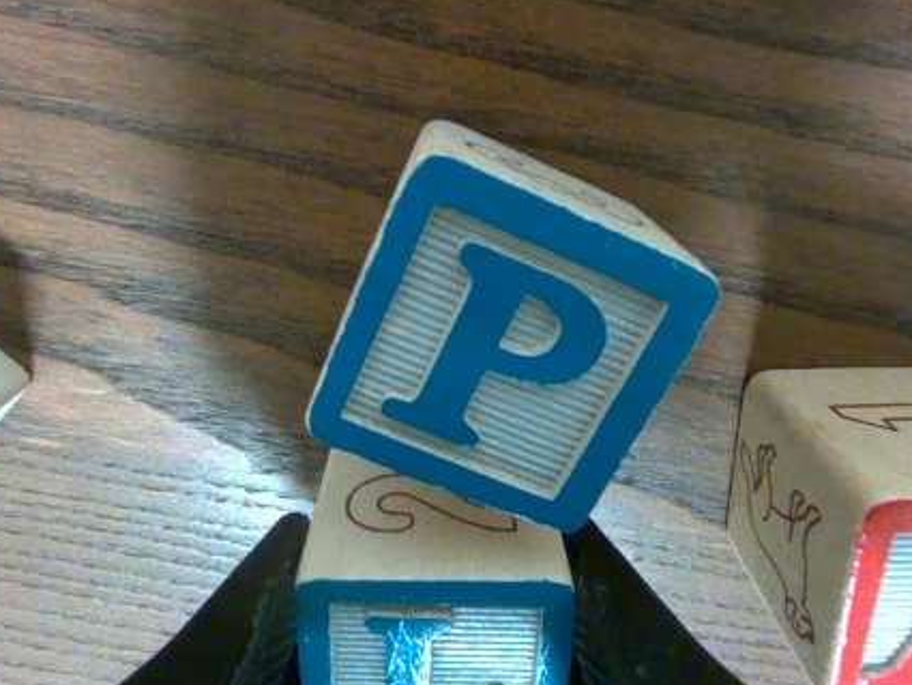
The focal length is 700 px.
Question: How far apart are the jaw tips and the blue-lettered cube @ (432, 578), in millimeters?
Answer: 26mm

